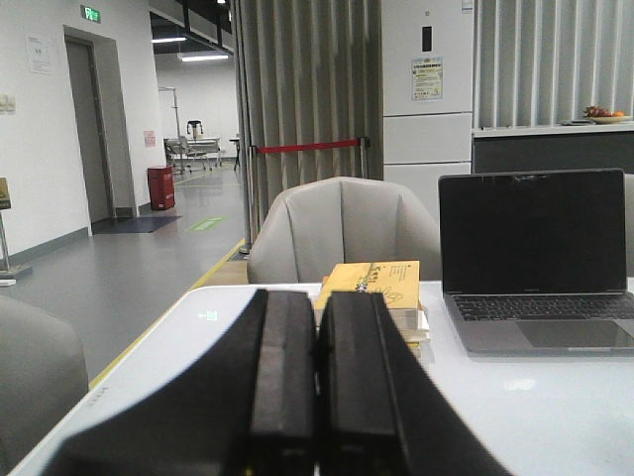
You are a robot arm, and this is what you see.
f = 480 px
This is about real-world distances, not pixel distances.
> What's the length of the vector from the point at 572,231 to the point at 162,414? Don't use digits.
eighty-seven centimetres
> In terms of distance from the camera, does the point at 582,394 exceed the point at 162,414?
yes
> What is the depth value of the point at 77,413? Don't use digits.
fifty-six centimetres
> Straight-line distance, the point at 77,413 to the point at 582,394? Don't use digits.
fifty-seven centimetres
